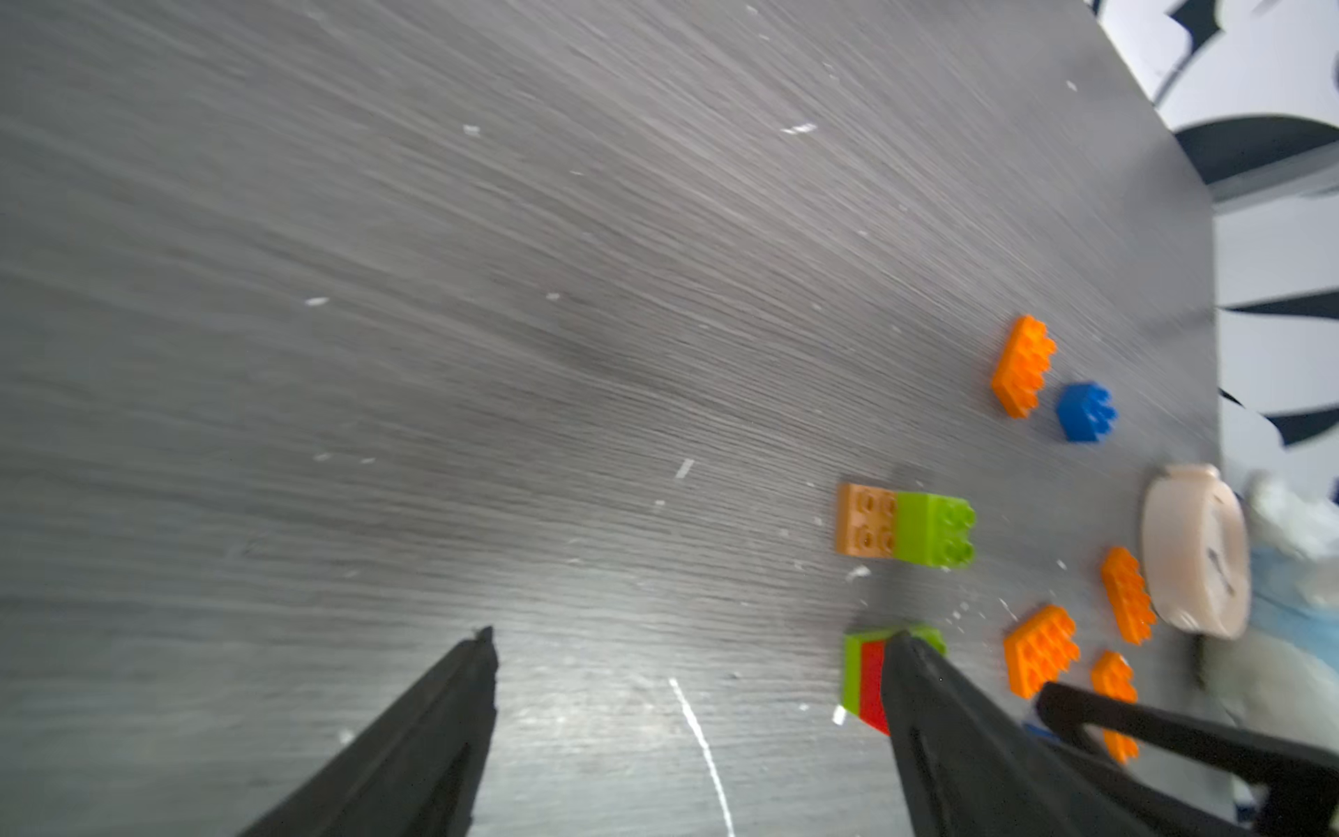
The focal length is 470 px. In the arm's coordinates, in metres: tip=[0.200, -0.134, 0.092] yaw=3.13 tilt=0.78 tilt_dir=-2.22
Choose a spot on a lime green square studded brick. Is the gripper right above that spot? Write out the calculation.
Lime green square studded brick: at (936, 521)
Going straight down, the gripper lands at: (563, 585)
Gap right in the picture ≈ 0.171 m
Gap up in the picture ≈ 0.014 m
Picture right, in the arm's axes = (cos(yaw), sin(yaw)) = (cos(3.13), sin(3.13)) = (-1.000, 0.012)
Picture up, in the arm's axes = (-sin(yaw), cos(yaw)) = (-0.012, -1.000)
Move = gap right * picture right + gap up * picture up = 0.171 * (-1.000, 0.012) + 0.014 * (-0.012, -1.000) = (-0.171, -0.012) m
Target = tip + move = (0.200, -0.134) + (-0.171, -0.012) = (0.029, -0.146) m
Distance to move = sqrt((-0.171)^2 + (-0.012)^2) = 0.171 m
Lined up (within 0.02 m)? 0.171 >= 0.02, so no
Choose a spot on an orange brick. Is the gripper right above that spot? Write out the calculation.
Orange brick: at (1039, 646)
Going straight down, the gripper lands at: (563, 585)
Gap right in the picture ≈ 0.301 m
Gap up in the picture ≈ -0.067 m
Picture right, in the arm's axes = (cos(yaw), sin(yaw)) = (cos(3.13), sin(3.13)) = (-1.000, 0.012)
Picture up, in the arm's axes = (-sin(yaw), cos(yaw)) = (-0.012, -1.000)
Move = gap right * picture right + gap up * picture up = 0.301 * (-1.000, 0.012) + (-0.067) * (-0.012, -1.000) = (-0.300, 0.071) m
Target = tip + move = (0.200, -0.134) + (-0.300, 0.071) = (-0.100, -0.063) m
Distance to move = sqrt((-0.300)^2 + 0.071^2) = 0.308 m
Lined up (within 0.02 m)? 0.308 >= 0.02, so no
